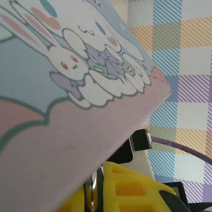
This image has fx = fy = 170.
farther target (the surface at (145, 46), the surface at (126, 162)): the surface at (145, 46)
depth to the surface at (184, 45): 58 cm
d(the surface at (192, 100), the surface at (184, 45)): 18 cm
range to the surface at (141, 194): 6 cm
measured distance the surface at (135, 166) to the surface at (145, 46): 53 cm
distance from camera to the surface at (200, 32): 57 cm
